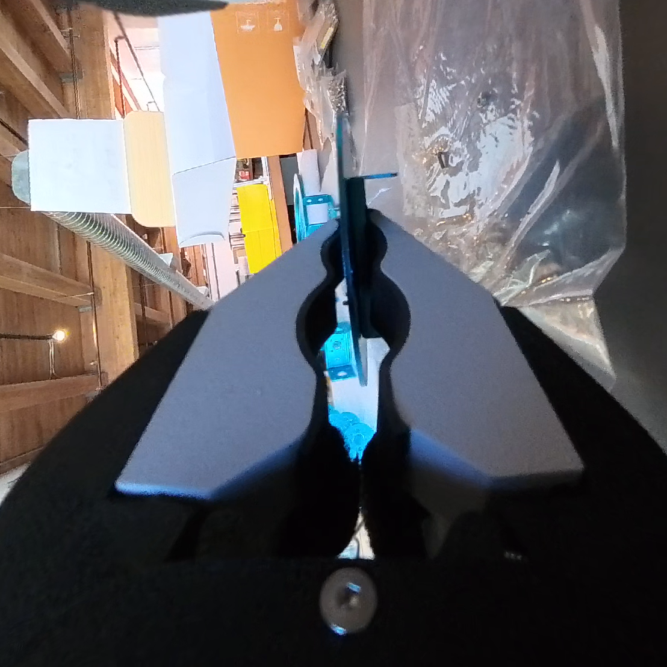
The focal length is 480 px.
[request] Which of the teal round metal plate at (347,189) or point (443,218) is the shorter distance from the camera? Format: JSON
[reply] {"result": "teal round metal plate at (347,189)"}
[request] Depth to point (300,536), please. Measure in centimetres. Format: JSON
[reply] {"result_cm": 8.8}
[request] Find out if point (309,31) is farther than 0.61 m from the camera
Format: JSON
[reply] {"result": false}
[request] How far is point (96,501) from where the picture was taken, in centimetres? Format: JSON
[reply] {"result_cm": 6.8}
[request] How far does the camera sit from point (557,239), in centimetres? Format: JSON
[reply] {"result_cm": 11.9}
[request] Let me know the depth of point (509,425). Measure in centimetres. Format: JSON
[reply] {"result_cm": 7.4}
